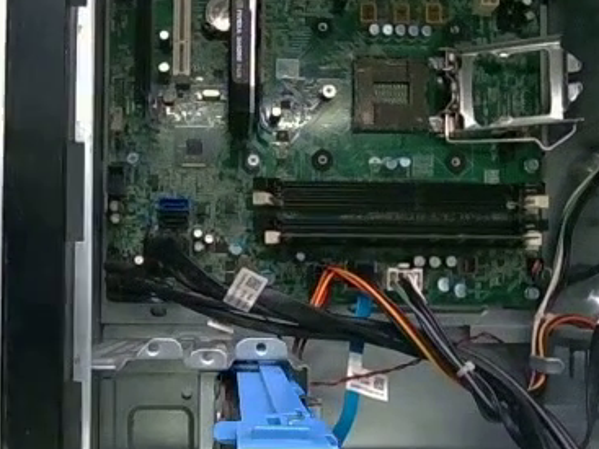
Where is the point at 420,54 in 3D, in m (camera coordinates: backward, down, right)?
(-0.382, -0.094, 0.067)

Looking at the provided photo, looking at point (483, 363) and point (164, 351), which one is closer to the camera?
point (164, 351)

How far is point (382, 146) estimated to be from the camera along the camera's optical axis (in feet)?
1.23

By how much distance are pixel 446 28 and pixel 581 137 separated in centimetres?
9.6

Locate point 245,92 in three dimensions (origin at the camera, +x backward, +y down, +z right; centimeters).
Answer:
(-29.8, -5.9, -2.5)

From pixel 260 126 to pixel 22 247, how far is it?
0.637 feet

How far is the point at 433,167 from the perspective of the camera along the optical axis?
0.38 meters

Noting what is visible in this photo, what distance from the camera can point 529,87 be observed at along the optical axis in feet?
1.27

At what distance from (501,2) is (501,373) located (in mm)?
210

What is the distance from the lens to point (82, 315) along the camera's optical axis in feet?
0.65

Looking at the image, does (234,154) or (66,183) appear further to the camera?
(234,154)

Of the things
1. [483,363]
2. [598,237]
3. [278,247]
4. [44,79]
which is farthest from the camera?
[598,237]

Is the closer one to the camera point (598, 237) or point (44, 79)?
point (44, 79)

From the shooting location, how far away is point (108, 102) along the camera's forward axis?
0.36m

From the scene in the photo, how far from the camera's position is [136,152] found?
13.98 inches

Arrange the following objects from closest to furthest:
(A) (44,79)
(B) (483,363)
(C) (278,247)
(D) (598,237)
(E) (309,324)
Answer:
(A) (44,79), (E) (309,324), (B) (483,363), (C) (278,247), (D) (598,237)

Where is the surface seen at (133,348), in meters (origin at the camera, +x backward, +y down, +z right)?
(-0.223, 0.044, -0.059)

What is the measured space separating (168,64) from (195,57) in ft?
0.05

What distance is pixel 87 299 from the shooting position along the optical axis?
200 mm

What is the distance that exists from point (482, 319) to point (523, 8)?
0.18 m

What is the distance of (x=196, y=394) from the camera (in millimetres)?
358

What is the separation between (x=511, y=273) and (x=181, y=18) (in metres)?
0.23

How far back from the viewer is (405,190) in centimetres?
36.6
